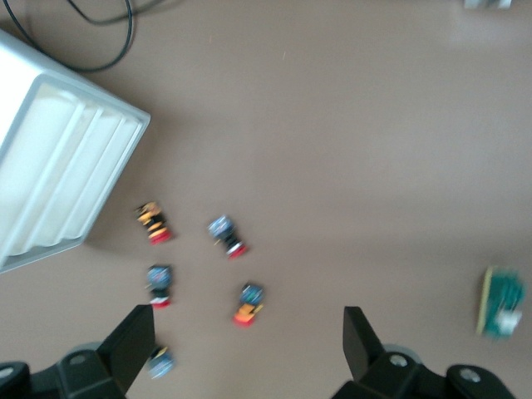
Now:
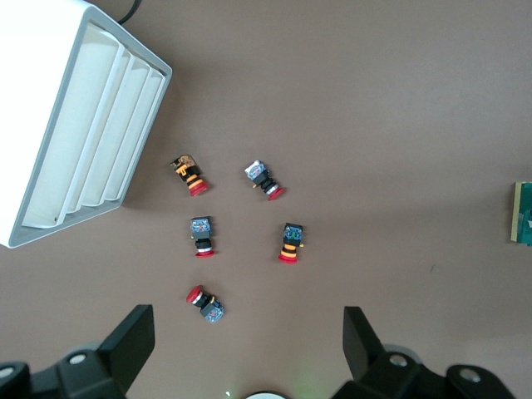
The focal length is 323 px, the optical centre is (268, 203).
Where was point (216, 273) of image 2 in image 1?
[169, 324]
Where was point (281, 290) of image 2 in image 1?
[234, 351]
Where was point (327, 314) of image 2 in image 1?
[279, 383]
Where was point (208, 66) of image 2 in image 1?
[187, 118]
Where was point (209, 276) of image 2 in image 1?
[162, 326]
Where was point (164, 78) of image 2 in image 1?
[140, 124]
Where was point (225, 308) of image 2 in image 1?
[175, 361]
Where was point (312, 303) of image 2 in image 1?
[265, 369]
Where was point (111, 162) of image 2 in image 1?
[71, 203]
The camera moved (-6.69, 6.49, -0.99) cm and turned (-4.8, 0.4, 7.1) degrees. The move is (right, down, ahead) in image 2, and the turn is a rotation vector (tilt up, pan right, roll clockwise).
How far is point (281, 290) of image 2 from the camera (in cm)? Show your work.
Match in image 1: (234, 351)
Lens distortion: small
Corrected for the turn = (234, 351) rotated by (4.8, -0.4, -7.1) degrees = (249, 323)
Shift in y = 323 - 290 = 33 px
Pixels from centre = 323 - 203 = 120 px
Depth = (focal length * move down - pixels from centre * move ahead) / shift = (323 * 6.49 - 120 * (-0.99)) / 33 = (2096.27 - (-118.8)) / 33 = 2215.07 / 33 = 67.1 cm
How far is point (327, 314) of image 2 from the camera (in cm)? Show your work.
Match in image 1: (279, 383)
Lens distortion: small
Corrected for the turn = (279, 383) rotated by (4.8, -0.4, -7.1) degrees = (296, 347)
Shift in y = 347 - 314 = 33 px
Pixels from centre = 347 - 203 = 144 px
Depth = (focal length * move down - pixels from centre * move ahead) / shift = (323 * 6.49 - 144 * (-0.99)) / 33 = (2096.27 - (-142.56)) / 33 = 2238.83 / 33 = 67.8 cm
